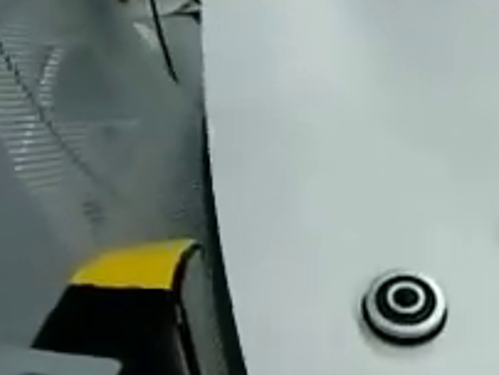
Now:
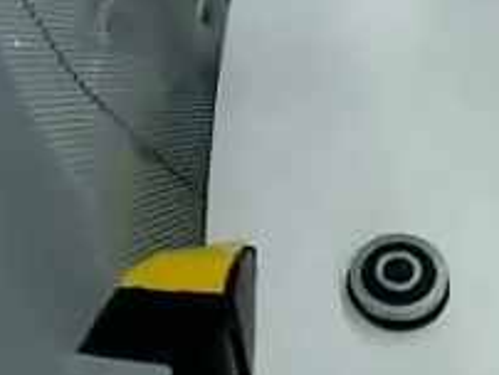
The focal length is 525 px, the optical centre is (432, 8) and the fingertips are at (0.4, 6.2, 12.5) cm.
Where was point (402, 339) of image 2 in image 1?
[413, 354]
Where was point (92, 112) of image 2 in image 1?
[89, 183]
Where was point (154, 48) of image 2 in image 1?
[141, 116]
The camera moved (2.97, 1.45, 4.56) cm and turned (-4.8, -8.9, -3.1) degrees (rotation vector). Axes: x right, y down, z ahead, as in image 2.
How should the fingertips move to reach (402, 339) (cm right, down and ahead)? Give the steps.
Match in image 1: (413, 354)
Lens distortion: noticeable, but triangulation still works here
Without the rotation = (413, 354) rotated by (4.8, 8.9, 3.1) degrees = (477, 296)
Shift in x = 477 - 402 = 75 px
Pixels from centre = 477 - 432 = 45 px
Depth = (focal length * move right - pixels from centre * move ahead) / shift = (525 * 2.97 - 45 * 4.56) / 75 = (1559.25 - 205.2) / 75 = 1354.05 / 75 = 18.1 cm
Right of the camera ≈ -1.2 cm
Down from the camera ≈ 13.4 cm
Offset = (right, down, depth) - fingertips = (-1.2, 13.4, 18.1) - (0.4, 6.2, 12.5) = (-1.6, 7.2, 5.6) cm
Between the fingers? no
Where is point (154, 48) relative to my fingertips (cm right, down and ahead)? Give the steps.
Match in image 1: (141, 116)
Lens distortion: noticeable, but triangulation still works here
Without the rotation = (141, 116) rotated by (4.8, 8.9, 3.1) degrees = (239, 53)
Shift in x = 239 - 154 = 85 px
Pixels from centre = 239 - 432 = -193 px
Depth = (focal length * move right - pixels from centre * move ahead) / shift = (525 * 2.97 - (-193) * 4.56) / 85 = (1559.25 - (-880.08)) / 85 = 2439.33 / 85 = 28.7 cm
Right of the camera ≈ -16.9 cm
Down from the camera ≈ 2.4 cm
Offset = (right, down, depth) - fingertips = (-16.9, 2.4, 28.7) - (0.4, 6.2, 12.5) = (-17.3, -3.8, 16.2) cm
Between the fingers? no
